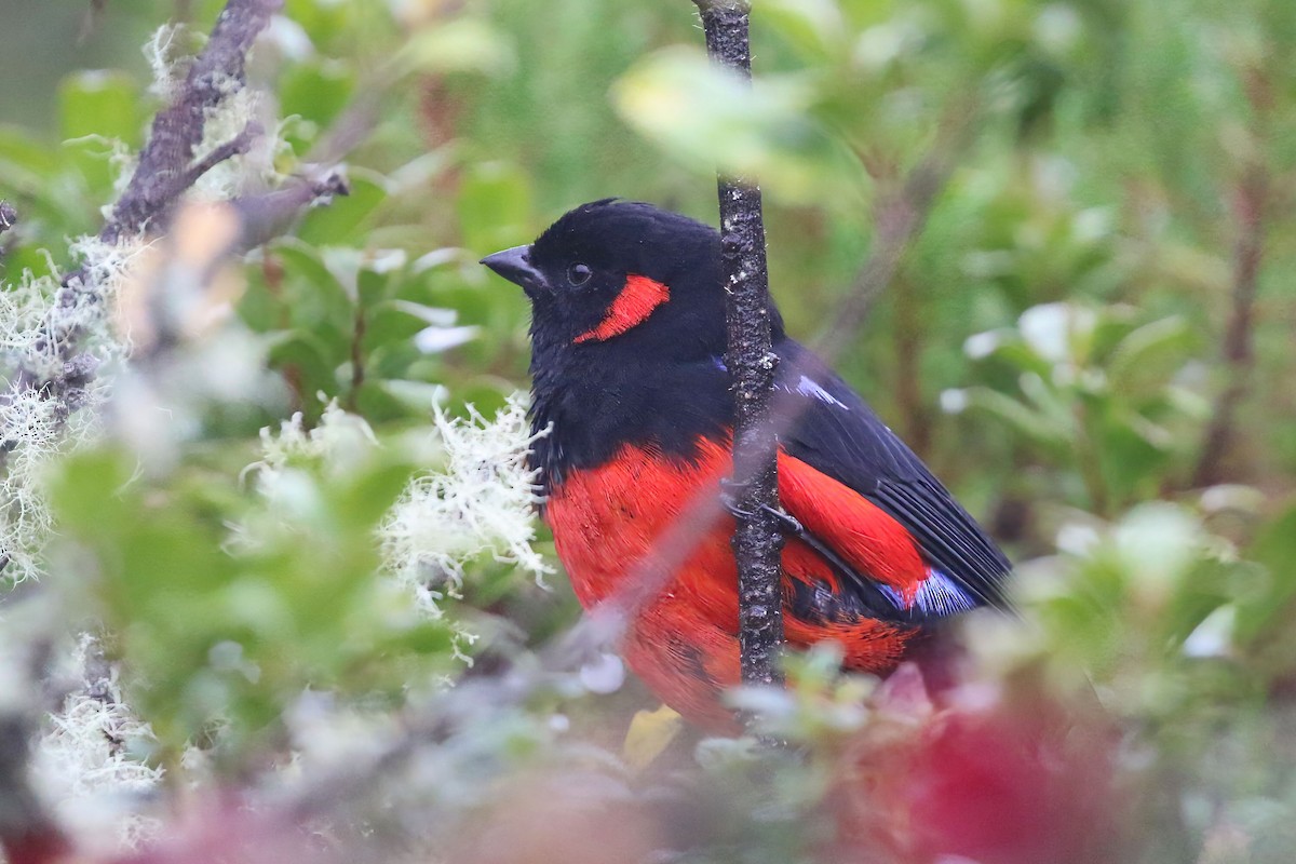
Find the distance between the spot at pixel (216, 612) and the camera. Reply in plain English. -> From where the picture was taken, the spot at pixel (216, 612) is about 320 mm away.
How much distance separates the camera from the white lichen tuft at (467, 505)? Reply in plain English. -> From where the picture was taken, the white lichen tuft at (467, 505) is about 391 mm away.
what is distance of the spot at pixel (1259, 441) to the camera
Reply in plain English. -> The distance between the lens and the spot at pixel (1259, 441) is 574 mm.
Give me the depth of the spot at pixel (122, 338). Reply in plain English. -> The range from the camera to the spot at pixel (122, 338) is 382 mm.
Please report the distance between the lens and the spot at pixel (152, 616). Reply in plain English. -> The spot at pixel (152, 616) is at a depth of 317 mm.
